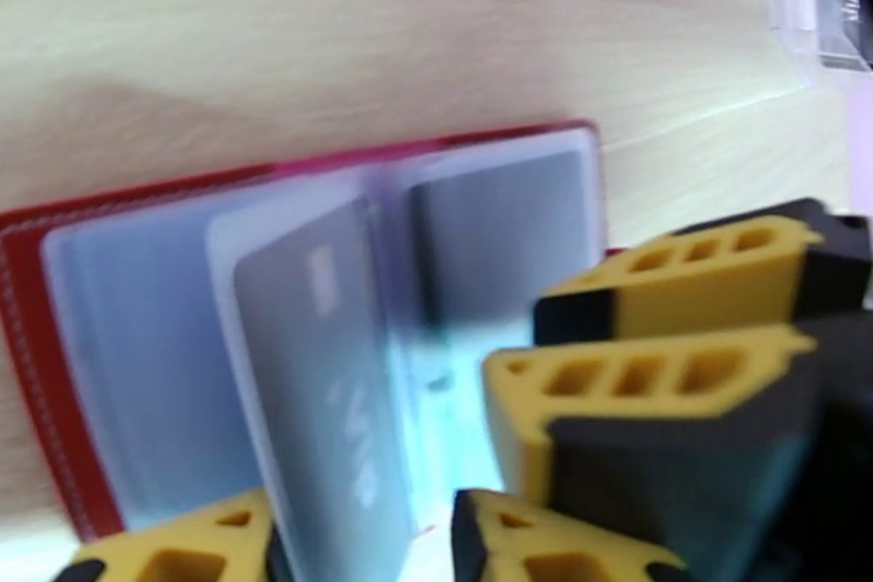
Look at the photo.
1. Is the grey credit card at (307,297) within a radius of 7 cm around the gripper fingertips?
yes
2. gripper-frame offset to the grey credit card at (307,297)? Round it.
1 cm left / 3 cm up / 2 cm forward
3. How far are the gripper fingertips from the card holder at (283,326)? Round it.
4 cm
